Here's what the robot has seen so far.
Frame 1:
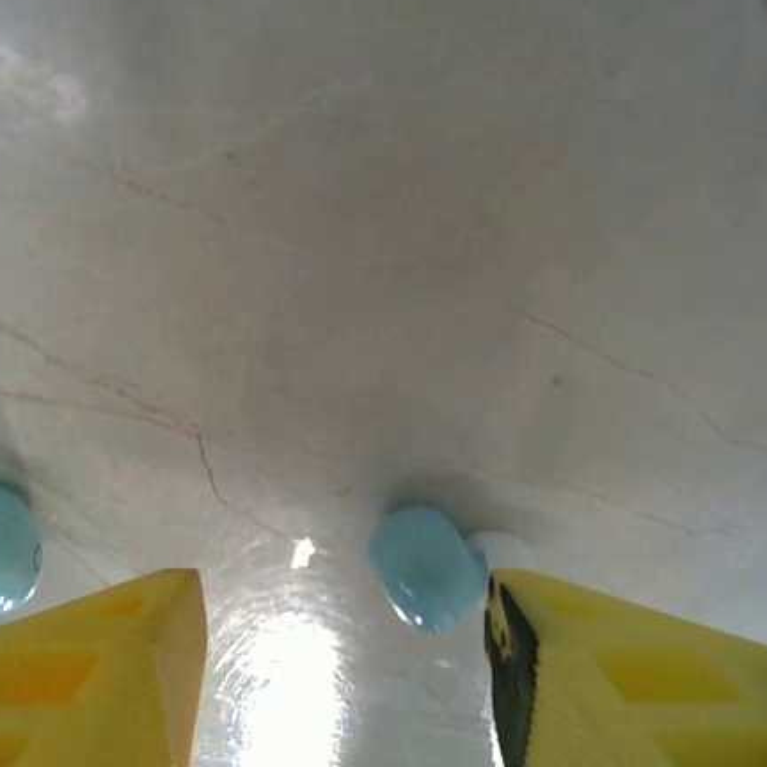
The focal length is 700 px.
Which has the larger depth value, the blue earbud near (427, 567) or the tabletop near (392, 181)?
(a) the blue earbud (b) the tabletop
a
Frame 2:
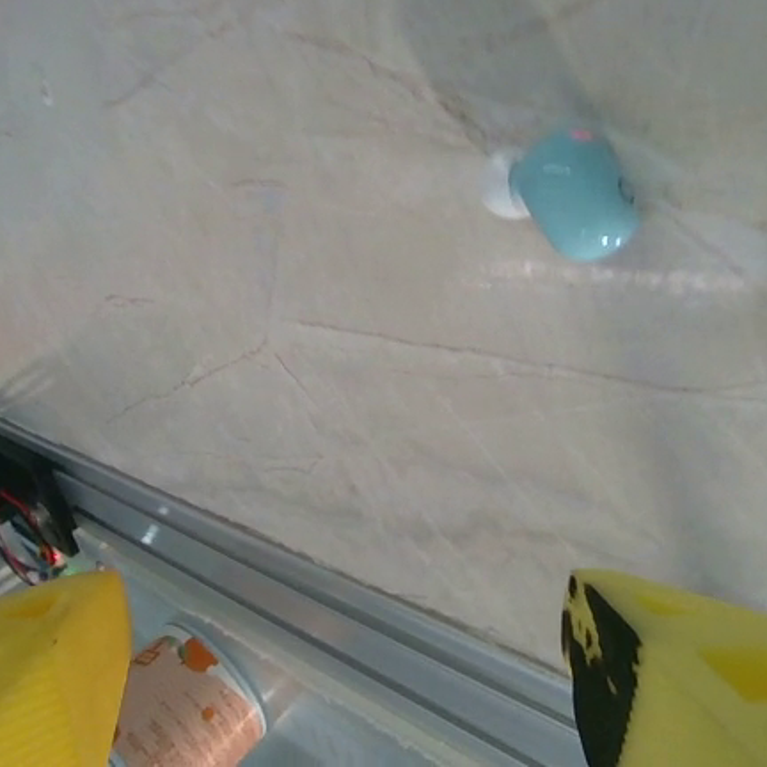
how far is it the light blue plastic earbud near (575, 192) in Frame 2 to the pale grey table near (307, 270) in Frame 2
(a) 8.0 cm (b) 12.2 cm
a
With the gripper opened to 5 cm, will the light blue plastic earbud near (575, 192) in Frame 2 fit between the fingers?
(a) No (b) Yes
b
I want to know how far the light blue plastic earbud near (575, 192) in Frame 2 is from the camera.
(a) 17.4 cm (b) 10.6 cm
b
